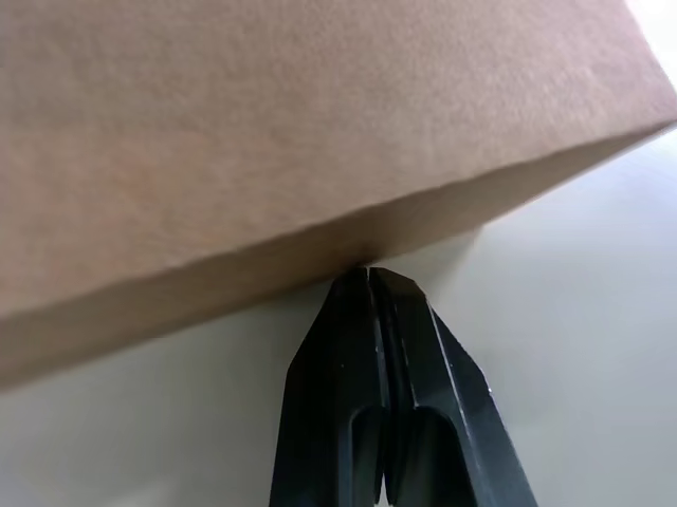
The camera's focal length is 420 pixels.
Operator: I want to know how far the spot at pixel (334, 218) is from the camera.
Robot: around 5.2 cm
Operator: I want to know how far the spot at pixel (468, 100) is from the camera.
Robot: around 6.4 cm
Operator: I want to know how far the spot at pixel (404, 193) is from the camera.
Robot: around 5.4 cm
